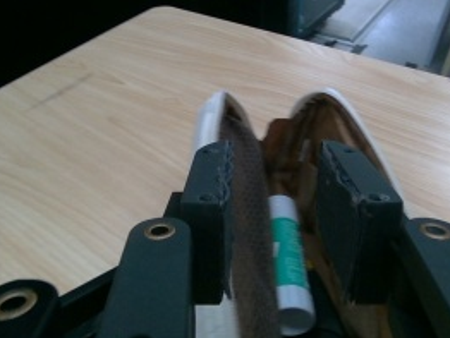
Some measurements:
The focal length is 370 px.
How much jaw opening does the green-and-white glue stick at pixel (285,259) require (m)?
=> 0.018m.
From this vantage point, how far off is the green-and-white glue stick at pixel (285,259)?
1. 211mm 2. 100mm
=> 1.
